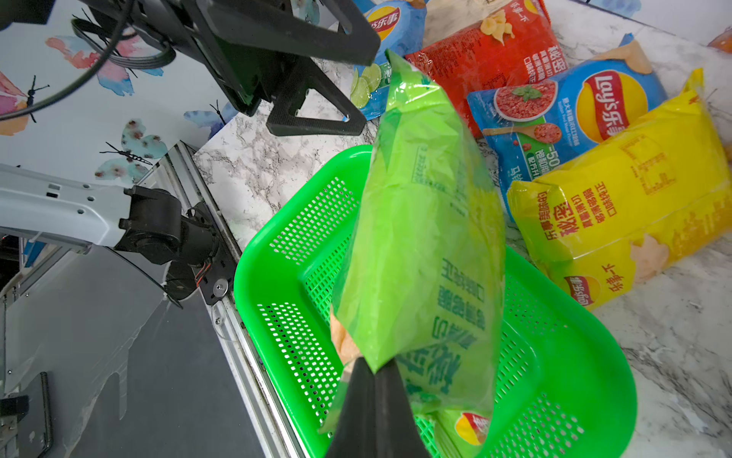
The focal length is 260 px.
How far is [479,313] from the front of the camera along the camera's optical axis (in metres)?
0.115

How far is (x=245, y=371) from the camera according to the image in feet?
1.256

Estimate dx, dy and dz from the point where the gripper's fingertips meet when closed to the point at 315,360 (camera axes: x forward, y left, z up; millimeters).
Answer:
(230, 67, -107)

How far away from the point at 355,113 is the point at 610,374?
0.923 ft

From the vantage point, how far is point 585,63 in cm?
30.0

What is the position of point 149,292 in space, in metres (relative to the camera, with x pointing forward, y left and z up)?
(0.486, 0.416, -0.115)

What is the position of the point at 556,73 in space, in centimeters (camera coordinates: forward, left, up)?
(34.0, -25.1, 19.1)

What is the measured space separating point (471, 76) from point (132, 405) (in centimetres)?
70.9

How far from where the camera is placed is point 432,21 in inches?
19.72

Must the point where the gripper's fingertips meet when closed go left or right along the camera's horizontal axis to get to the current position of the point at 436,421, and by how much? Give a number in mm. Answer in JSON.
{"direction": "right", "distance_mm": 30}

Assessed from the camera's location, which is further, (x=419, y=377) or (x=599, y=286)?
(x=599, y=286)

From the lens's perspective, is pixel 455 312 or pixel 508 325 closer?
pixel 455 312

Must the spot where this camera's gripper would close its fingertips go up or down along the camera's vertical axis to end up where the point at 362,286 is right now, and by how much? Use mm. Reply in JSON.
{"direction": "up", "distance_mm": 31}

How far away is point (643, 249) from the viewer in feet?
0.814

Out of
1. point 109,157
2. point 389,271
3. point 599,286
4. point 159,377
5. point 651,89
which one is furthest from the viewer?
point 109,157

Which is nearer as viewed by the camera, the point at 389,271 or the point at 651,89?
the point at 389,271

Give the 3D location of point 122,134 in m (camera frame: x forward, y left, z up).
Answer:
(0.539, 0.519, 0.183)

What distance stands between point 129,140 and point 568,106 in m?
0.793

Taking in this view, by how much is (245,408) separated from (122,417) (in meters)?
0.235

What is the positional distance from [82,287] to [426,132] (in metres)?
0.781

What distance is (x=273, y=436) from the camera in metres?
0.345

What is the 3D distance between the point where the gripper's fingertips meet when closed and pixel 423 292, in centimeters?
3.5

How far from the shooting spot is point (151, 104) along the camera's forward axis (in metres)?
0.541

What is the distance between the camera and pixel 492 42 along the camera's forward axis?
1.136ft

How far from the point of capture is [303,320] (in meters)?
0.365

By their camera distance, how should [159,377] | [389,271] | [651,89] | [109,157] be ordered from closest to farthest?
[389,271], [651,89], [159,377], [109,157]

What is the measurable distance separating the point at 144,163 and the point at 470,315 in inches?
30.07
